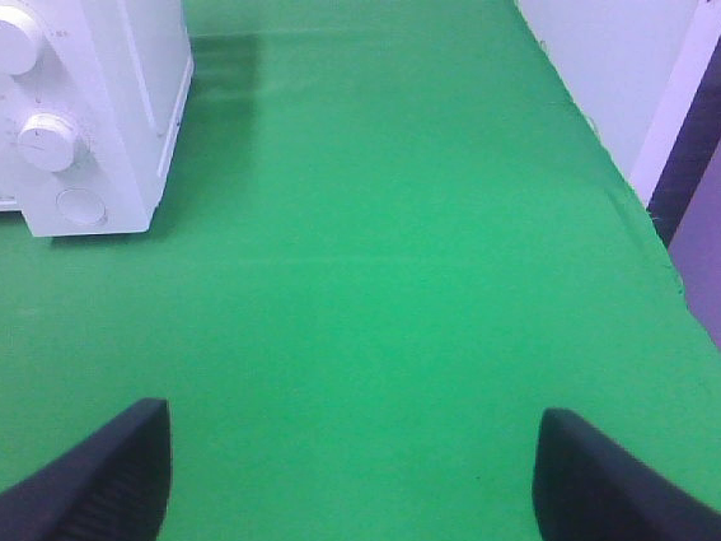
What's the forward offset of the round button at pixel [82, 206] from the fingertips along the tool axis?
Answer: 15.3 inches
Gripper-to-knob at pixel [8, 37] alignment offset, please.
Answer: 8.1 inches left; 2.8 inches up
Estimate how much forward motion is left before the fingertips draw level with the knob at pixel [8, 37].
Answer: 12.6 inches
My fingers vs the round button at pixel [82, 206]: how far apart, left to right?
Answer: 8.2 inches left
